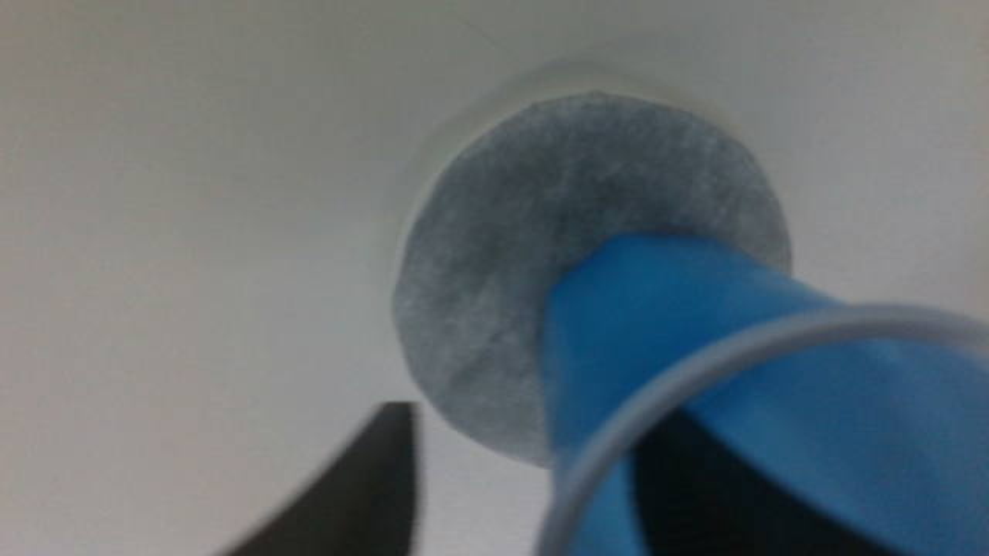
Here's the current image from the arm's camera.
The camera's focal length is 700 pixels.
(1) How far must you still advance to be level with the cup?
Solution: About 4.0 cm.
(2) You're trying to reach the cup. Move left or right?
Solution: Right!
